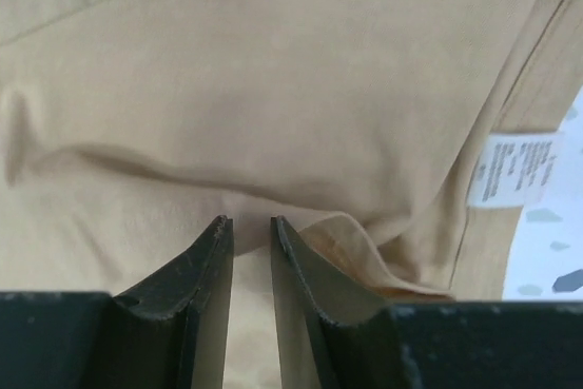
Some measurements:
The small white label has a depth from the camera of six inches.
Seen from the camera, the tan cloth lies at a depth of six inches.
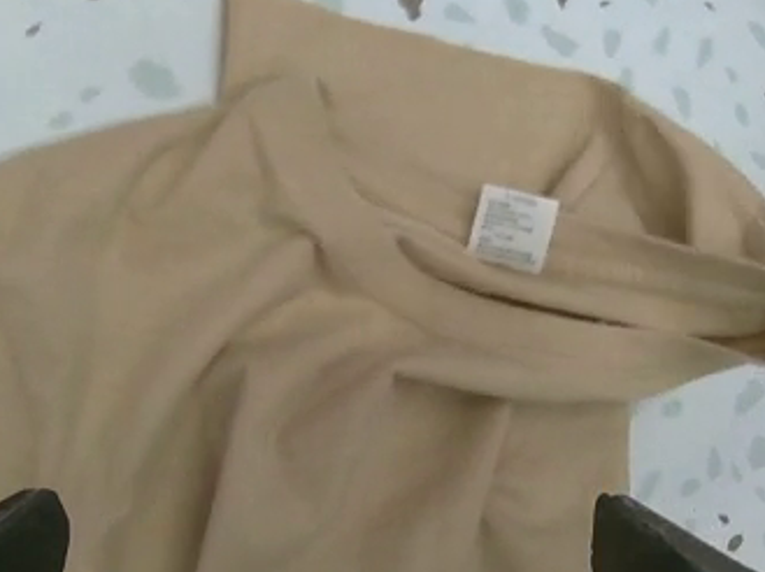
The tan cloth has a depth from the camera of thirteen inches.
Seen from the camera, the small white label lies at a depth of fourteen inches.
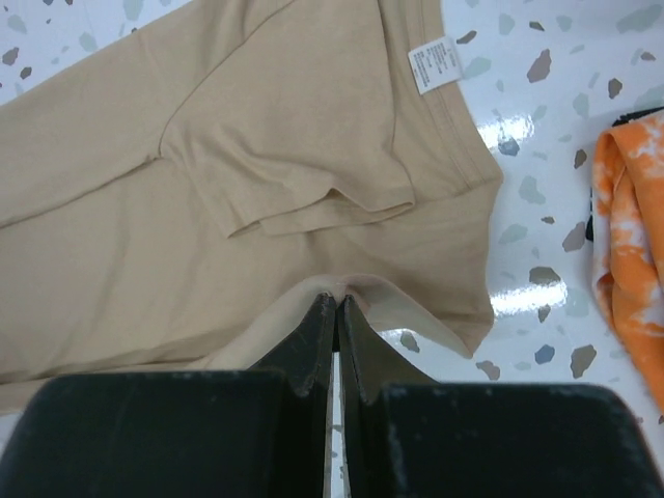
The white label has a depth from the camera of eleven inches.
Seen from the camera, the tan cloth lies at a depth of thirteen inches.
